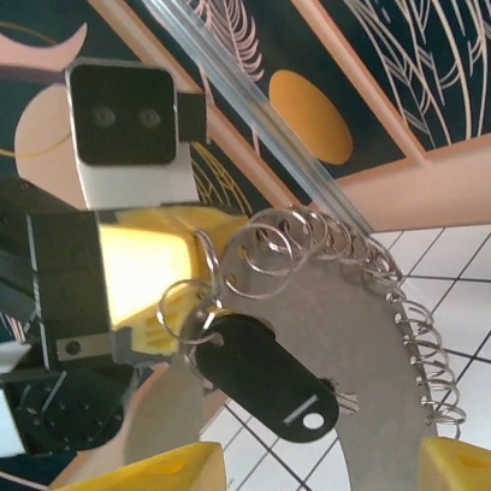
Q: Must the end effector translate rightward to align with the key @ (x=244, y=361)? Write 1 for yes and 0 for no.
A: 0
Q: how far do I still have to push forward to be even with the key @ (x=244, y=361)
Use centimeters. No need to be exact. Just the number.
A: 4
